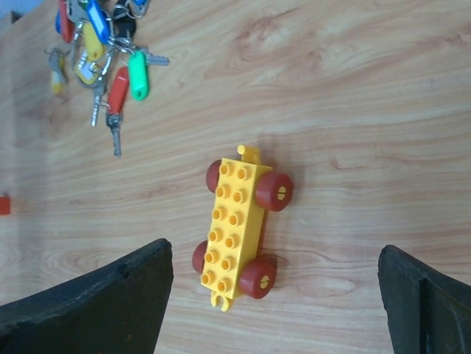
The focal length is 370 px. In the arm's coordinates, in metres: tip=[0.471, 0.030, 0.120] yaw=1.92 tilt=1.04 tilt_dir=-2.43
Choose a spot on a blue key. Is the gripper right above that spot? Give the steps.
Blue key: pixel (97, 16)
Going straight down, the gripper lands at: (364, 239)
Offset right in the picture ≈ -0.275 m
Offset up in the picture ≈ 0.225 m
Picture right, in the arm's axes = (cos(yaw), sin(yaw)) = (cos(1.92), sin(1.92)) = (-0.342, 0.940)
Picture up, in the arm's axes = (-sin(yaw), cos(yaw)) = (-0.940, -0.342)
Move = offset right · picture right + offset up · picture up = -0.275 · (-0.342, 0.940) + 0.225 · (-0.940, -0.342) = (-0.117, -0.335) m
Target = tip + move = (0.471, 0.030) + (-0.117, -0.335) = (0.354, -0.305) m
Length of the move = √((-0.117)² + (-0.335)²) = 0.355 m
Lined up (within 0.02 m)? 0.355 ≥ 0.02, so no
